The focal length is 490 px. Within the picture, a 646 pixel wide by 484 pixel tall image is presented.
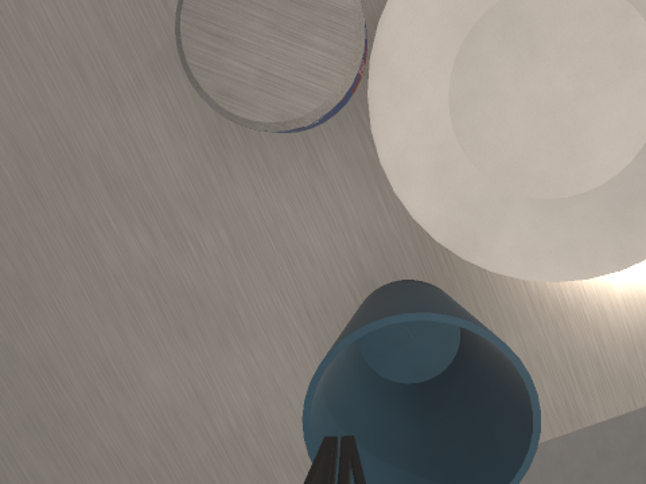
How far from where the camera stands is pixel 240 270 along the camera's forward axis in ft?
0.905

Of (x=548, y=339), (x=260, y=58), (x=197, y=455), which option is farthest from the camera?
(x=197, y=455)

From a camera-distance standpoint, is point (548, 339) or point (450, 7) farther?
point (548, 339)

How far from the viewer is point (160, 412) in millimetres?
299

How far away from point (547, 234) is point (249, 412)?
195mm

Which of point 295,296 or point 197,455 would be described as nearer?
point 295,296

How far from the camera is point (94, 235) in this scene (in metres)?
0.282

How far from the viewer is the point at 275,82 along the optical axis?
220 mm

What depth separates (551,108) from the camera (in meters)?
0.235

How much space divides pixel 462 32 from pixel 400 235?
106 mm

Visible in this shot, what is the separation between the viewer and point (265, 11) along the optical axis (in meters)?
0.214

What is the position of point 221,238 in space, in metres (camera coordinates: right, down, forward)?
(-0.055, -0.002, 0.274)

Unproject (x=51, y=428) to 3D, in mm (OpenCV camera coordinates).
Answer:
(-162, 112, 310)

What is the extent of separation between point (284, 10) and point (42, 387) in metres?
0.255

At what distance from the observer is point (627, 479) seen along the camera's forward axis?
125.9 centimetres

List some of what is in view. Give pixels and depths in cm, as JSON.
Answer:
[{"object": "can", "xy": [272, 58], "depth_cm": 21.8}, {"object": "cup", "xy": [424, 393], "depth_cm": 26.2}, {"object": "plate", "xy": [567, 124], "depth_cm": 23.6}]

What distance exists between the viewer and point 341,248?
0.874ft

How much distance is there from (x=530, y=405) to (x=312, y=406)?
8.2 centimetres
